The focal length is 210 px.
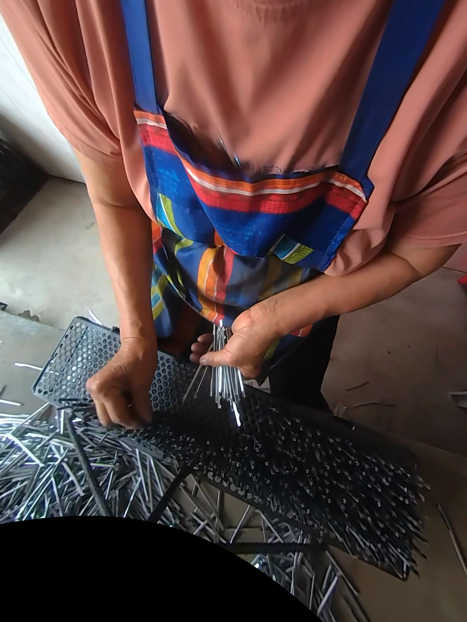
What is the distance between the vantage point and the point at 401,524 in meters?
0.260

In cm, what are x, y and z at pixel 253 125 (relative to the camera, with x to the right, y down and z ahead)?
(1.3, -12.3, 14.2)

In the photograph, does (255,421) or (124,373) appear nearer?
(124,373)

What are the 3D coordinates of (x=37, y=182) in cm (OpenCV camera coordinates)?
(-111.6, -73.0, 121.8)

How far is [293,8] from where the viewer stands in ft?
0.316

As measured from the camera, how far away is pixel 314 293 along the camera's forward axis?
27.8 cm

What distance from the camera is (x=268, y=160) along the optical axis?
152 millimetres

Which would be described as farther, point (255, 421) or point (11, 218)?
point (11, 218)

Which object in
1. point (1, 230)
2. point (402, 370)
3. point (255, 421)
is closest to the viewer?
point (255, 421)

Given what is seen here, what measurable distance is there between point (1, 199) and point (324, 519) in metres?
1.817

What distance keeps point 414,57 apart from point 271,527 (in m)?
0.547

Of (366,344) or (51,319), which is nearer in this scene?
(366,344)

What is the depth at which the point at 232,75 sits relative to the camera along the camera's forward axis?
12.5 cm

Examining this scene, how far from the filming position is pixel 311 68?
0.113 meters

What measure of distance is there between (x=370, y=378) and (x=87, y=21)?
1.084 m

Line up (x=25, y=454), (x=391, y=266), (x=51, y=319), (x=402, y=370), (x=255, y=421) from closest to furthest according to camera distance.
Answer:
(x=391, y=266)
(x=255, y=421)
(x=25, y=454)
(x=402, y=370)
(x=51, y=319)

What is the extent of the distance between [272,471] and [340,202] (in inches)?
12.70

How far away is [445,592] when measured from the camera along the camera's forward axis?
0.327m

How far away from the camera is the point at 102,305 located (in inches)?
41.41

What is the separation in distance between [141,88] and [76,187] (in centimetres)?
151.4

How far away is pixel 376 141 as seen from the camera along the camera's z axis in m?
0.134

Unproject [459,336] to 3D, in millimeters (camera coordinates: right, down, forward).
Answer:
(938, 107, 888)

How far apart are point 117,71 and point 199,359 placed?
0.293m
